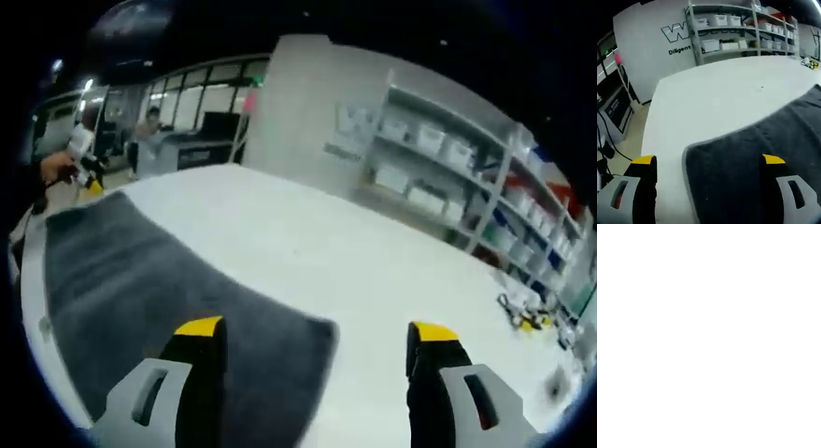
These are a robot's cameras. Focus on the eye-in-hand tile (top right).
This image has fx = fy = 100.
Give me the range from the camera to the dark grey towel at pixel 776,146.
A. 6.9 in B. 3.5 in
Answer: A.
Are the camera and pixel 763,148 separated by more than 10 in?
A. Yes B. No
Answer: B.
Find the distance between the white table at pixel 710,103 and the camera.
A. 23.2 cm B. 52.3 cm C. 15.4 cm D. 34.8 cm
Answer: D.
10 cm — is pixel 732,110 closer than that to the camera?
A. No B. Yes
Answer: A.
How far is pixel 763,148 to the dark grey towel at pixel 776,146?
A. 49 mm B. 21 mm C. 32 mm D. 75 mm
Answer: C.
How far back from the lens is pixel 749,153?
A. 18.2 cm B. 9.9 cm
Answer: A.
